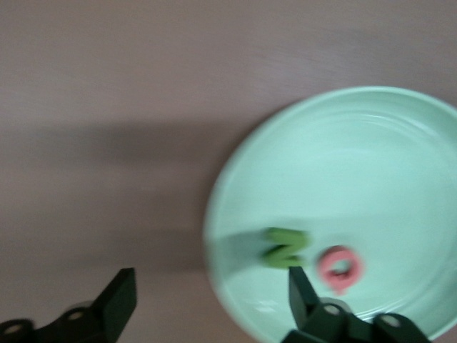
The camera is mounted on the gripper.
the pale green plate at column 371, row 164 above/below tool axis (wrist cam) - 62 mm up
